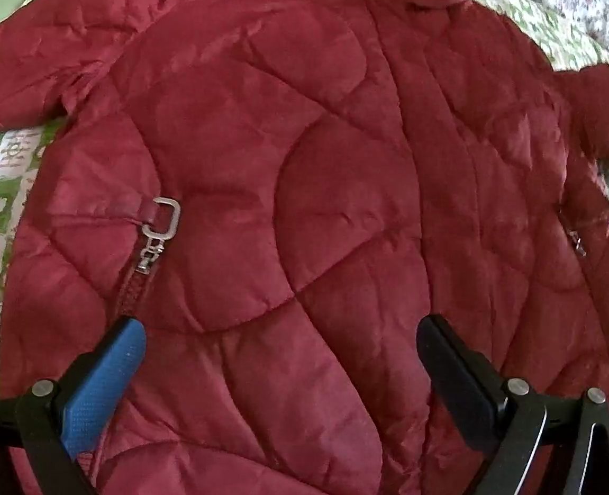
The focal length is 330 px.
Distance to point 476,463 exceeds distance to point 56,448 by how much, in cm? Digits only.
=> 8.8
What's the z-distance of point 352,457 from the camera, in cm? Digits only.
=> 12.8
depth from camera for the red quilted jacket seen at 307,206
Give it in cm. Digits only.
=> 15.4
